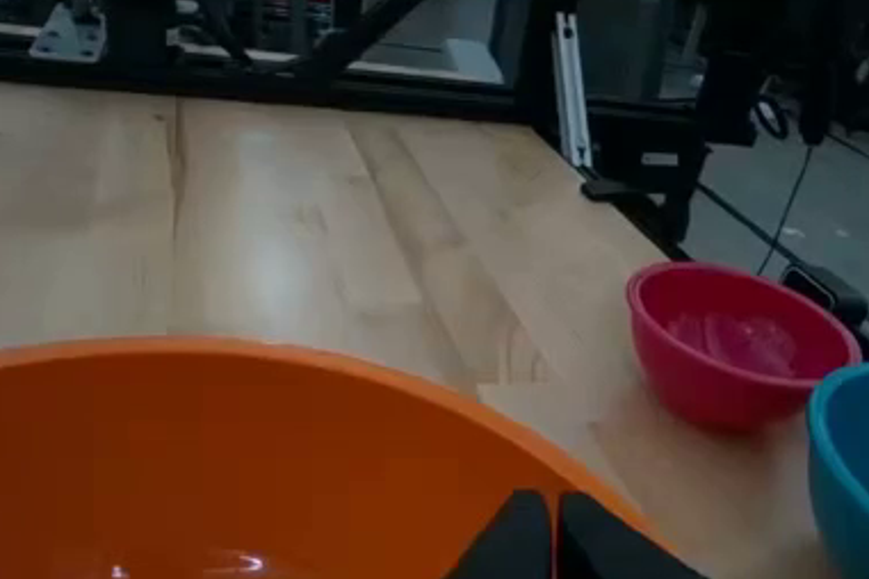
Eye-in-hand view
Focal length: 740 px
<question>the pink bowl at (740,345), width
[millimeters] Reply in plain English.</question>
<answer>Approximately 107 mm.</answer>
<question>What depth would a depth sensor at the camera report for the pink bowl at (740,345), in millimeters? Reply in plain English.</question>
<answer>The depth is 400 mm.</answer>
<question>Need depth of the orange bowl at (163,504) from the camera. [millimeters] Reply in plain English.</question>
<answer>Somewhere near 208 mm.</answer>
